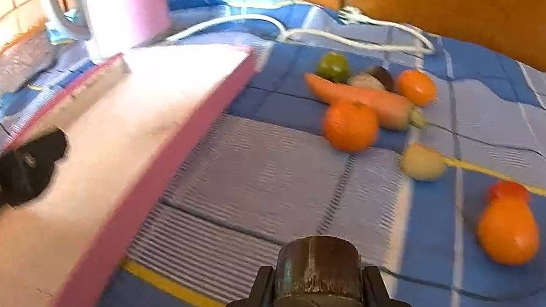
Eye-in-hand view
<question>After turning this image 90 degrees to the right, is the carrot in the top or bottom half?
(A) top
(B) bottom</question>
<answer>B</answer>
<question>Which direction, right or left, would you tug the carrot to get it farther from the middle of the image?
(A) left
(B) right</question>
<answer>B</answer>
